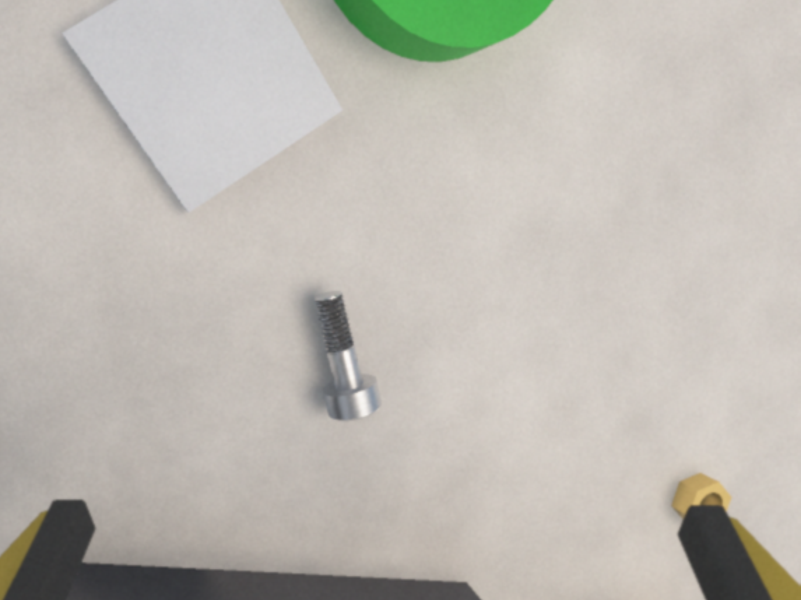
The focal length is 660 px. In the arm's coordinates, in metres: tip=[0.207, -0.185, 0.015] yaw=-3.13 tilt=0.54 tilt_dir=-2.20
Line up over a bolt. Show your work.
Bolt: pixel (348, 382)
Where the gripper would land: (290, 394)
Error right in the image ≈ 0.014 m
Error up in the image ≈ 0.005 m
Image right, in the arm's axes = (cos(yaw), sin(yaw)) = (cos(-3.13), sin(-3.13)) = (-1.000, -0.012)
Image up, in the arm's axes = (-sin(yaw), cos(yaw)) = (0.012, -1.000)
Move = error right × image right + error up × image up = 0.014 × (-1.000, -0.012) + 0.005 × (0.012, -1.000) = (-0.014, -0.005) m
Target = tip + move = (0.207, -0.185) + (-0.014, -0.005) = (0.193, -0.190) m
Distance to move = √((-0.014)² + (-0.005)²) = 0.015 m
Lined up to begin with (within 0.02 m)? 0.015 < 0.02, so yes
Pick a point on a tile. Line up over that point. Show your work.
Tile: pixel (204, 84)
Where the gripper would land: (290, 394)
Error right in the image ≈ -0.019 m
Error up in the image ≈ 0.080 m
Image right, in the arm's axes = (cos(yaw), sin(yaw)) = (cos(-3.13), sin(-3.13)) = (-1.000, -0.012)
Image up, in the arm's axes = (-sin(yaw), cos(yaw)) = (0.012, -1.000)
Move = error right × image right + error up × image up = -0.019 × (-1.000, -0.012) + 0.080 × (0.012, -1.000) = (0.020, -0.080) m
Target = tip + move = (0.207, -0.185) + (0.020, -0.080) = (0.227, -0.265) m
Distance to move = √(0.020² + (-0.080)²) = 0.082 m
Lined up to begin with (within 0.02 m)? 0.082 ≥ 0.02, so no
